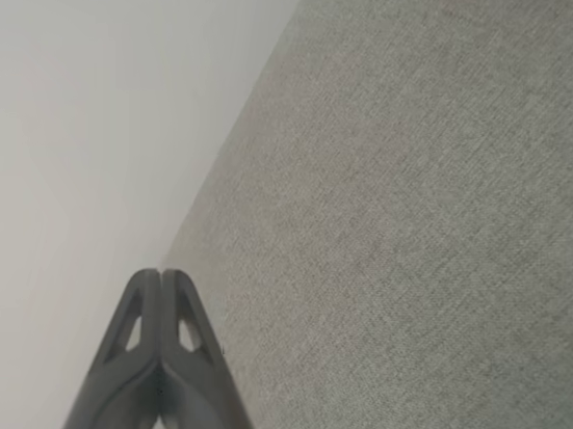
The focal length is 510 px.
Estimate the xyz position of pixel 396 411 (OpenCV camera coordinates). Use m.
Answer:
(0.036, 0.067, 0.192)

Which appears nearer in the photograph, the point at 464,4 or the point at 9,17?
the point at 464,4

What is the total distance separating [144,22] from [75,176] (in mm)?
195

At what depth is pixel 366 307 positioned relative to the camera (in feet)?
0.708

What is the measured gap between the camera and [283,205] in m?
0.289

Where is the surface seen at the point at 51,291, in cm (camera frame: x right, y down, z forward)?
(-30.7, 10.5, 64.0)

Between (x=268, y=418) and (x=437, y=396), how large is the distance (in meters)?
0.092

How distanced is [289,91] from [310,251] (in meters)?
0.123

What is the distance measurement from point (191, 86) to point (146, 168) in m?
0.113

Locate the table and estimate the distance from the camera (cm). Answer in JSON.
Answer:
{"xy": [530, 239], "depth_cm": 17.2}

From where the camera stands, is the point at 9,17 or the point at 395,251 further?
the point at 9,17

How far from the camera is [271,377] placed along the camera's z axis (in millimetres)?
252

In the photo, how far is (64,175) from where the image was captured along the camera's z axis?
56.6 cm

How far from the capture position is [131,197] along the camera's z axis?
0.614 meters

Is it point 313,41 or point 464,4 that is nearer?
point 464,4

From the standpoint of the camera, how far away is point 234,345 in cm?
28.8

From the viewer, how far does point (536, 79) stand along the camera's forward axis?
0.608 ft

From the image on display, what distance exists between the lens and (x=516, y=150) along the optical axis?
0.601ft
